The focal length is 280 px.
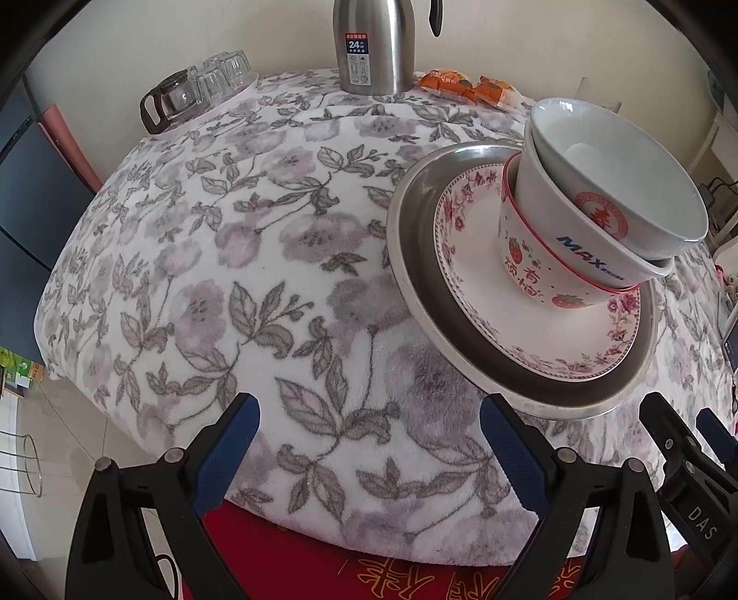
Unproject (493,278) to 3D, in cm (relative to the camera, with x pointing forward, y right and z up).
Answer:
(18.6, 8.9, 2.8)

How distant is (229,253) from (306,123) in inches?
9.15

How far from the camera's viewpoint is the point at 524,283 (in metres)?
0.163

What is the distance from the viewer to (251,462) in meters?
0.174

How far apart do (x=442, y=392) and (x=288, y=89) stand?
1.826 ft

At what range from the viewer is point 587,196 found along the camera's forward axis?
0.264 feet

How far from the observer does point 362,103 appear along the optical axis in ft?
1.116

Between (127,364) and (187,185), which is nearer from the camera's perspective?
(127,364)

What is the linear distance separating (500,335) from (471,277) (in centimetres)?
4.5

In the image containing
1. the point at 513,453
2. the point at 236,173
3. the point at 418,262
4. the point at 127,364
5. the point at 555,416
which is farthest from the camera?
the point at 236,173

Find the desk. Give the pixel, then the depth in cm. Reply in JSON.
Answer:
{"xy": [258, 259], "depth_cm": 23.9}

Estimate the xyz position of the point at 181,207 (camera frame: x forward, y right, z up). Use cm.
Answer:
(27.8, -23.2, 13.7)

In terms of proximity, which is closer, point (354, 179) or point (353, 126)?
point (354, 179)

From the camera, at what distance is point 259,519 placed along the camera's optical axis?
0.157m

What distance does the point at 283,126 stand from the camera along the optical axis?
319 millimetres

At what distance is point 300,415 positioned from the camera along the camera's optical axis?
0.187 meters

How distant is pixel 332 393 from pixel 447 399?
0.265 feet

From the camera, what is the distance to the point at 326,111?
328 millimetres
